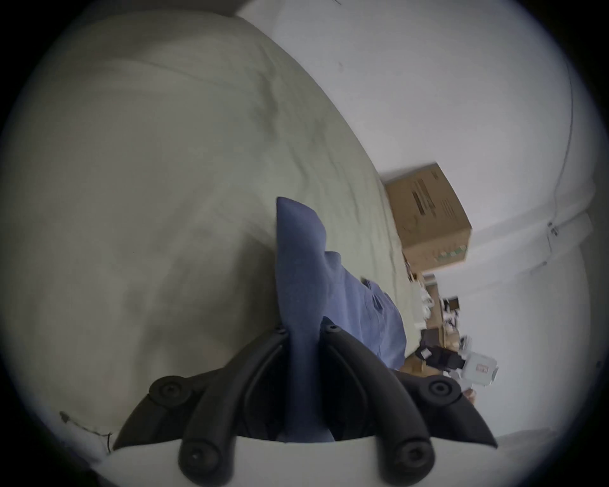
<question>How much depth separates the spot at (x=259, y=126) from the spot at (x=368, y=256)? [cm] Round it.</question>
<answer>Approximately 19 cm.</answer>
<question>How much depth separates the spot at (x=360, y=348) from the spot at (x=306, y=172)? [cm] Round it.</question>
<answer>Approximately 19 cm.</answer>
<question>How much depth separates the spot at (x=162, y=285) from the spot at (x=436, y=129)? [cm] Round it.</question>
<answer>Approximately 74 cm.</answer>
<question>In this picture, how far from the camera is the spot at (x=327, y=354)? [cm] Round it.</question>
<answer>Approximately 8 cm.</answer>
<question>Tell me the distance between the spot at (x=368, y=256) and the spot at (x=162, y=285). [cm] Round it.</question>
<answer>Approximately 38 cm.</answer>
